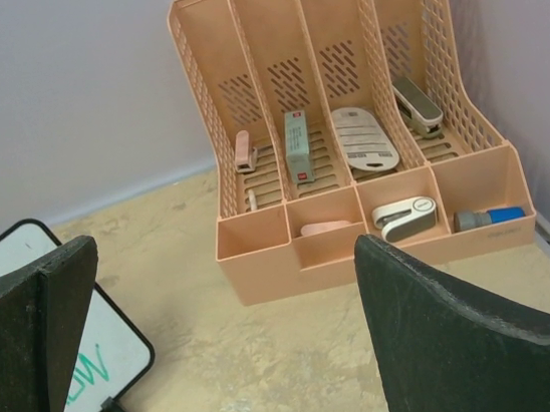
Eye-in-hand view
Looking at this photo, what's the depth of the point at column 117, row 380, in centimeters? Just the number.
44.7
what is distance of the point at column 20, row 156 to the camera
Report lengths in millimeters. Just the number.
692
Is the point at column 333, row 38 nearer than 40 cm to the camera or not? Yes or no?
No.
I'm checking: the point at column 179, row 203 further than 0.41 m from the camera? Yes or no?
Yes.
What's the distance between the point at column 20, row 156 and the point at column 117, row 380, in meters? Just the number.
0.448
